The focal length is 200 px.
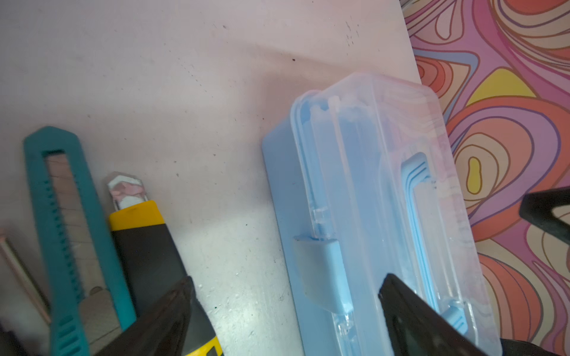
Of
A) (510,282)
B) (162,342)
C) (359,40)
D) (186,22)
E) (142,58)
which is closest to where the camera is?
(162,342)

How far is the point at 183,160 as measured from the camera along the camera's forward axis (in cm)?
17.3

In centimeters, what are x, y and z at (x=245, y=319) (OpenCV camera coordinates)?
(-3.8, 12.3, 18.1)

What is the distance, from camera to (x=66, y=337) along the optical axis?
105mm

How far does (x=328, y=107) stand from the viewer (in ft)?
0.480

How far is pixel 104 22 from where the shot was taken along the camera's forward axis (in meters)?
0.157

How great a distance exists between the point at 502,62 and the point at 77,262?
787mm

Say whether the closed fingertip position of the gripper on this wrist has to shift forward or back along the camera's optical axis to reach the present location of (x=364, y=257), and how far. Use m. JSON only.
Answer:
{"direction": "forward", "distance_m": 0.038}

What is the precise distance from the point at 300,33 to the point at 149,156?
256 mm

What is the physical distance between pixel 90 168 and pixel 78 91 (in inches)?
2.08

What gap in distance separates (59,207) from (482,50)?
0.791 metres

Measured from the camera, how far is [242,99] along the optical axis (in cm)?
21.6

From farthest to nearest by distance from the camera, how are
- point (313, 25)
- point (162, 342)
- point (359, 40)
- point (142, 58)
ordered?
point (359, 40) → point (313, 25) → point (142, 58) → point (162, 342)

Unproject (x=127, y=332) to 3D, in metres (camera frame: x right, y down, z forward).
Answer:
(-0.052, 0.048, 0.065)

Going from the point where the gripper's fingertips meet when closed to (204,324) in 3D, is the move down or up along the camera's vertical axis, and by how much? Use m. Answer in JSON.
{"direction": "down", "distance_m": 0.052}

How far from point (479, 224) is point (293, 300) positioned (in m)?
0.626

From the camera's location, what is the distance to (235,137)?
204 millimetres

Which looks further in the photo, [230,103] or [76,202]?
[230,103]

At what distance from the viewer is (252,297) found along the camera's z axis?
18.8 centimetres

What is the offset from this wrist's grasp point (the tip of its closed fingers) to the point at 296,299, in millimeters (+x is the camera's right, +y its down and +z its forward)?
(11, 70, 113)

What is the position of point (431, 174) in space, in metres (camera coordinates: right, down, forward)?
(0.117, 0.000, 0.160)

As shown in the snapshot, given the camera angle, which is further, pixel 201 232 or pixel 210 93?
pixel 210 93

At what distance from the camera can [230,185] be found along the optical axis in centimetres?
19.3

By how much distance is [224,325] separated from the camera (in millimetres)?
170

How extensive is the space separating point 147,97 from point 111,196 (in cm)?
7.9

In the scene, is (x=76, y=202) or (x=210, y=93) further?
(x=210, y=93)

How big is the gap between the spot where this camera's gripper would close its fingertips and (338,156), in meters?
0.088
